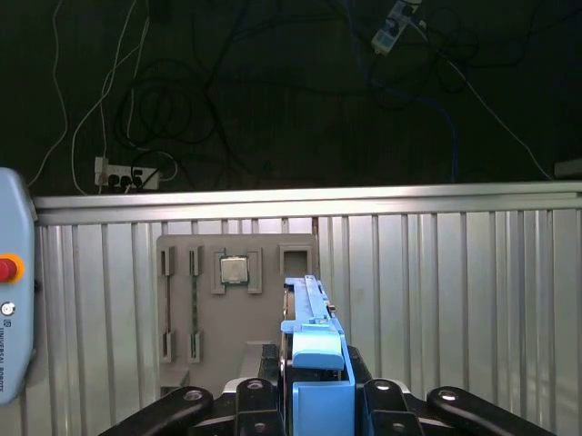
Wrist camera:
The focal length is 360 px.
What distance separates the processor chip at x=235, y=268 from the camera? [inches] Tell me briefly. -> In camera coordinates, the processor chip at x=235, y=268 has a depth of 18.1 inches.
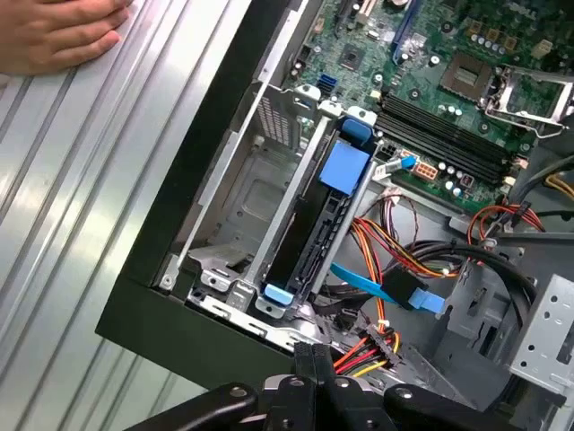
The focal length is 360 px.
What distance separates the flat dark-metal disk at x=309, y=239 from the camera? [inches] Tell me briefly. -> In camera coordinates, the flat dark-metal disk at x=309, y=239 has a depth of 8.3 inches.
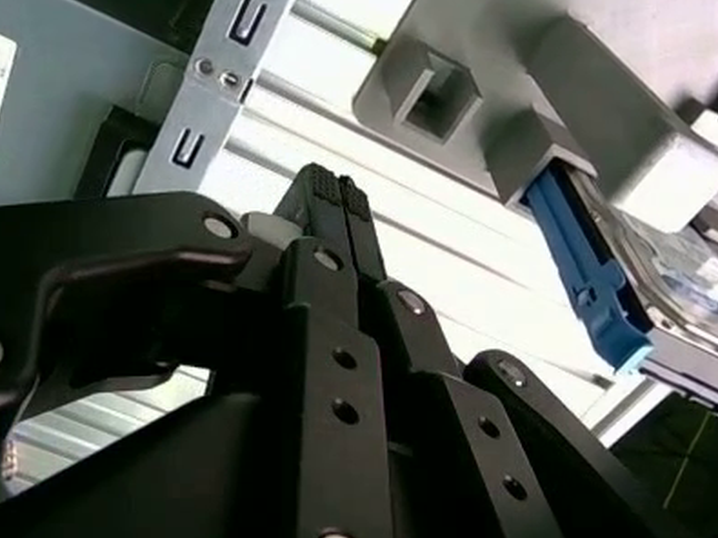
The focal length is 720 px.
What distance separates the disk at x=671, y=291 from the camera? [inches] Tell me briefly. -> In camera coordinates, the disk at x=671, y=291 has a depth of 11.0 inches.
